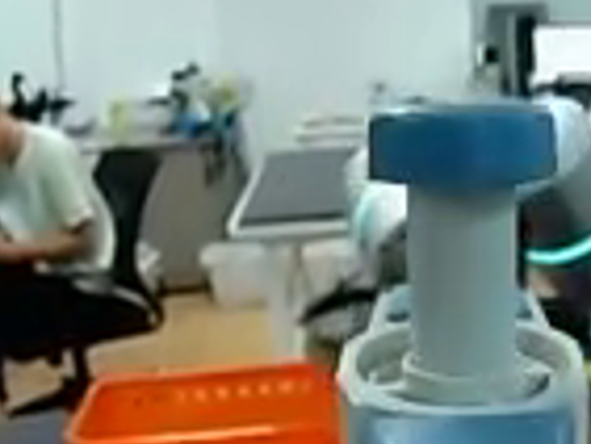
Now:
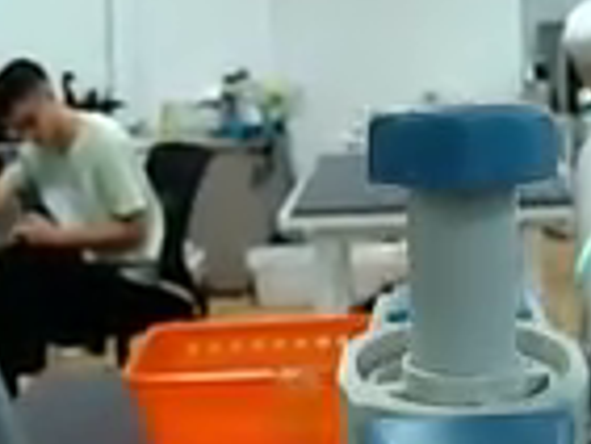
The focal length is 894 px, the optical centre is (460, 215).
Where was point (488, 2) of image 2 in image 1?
out of view
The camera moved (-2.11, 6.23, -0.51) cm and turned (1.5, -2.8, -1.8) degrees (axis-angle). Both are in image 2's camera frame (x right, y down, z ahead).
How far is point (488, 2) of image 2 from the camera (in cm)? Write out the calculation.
In image 1: out of view, so can't triangulate
Estimated depth ≈ 546.1 cm
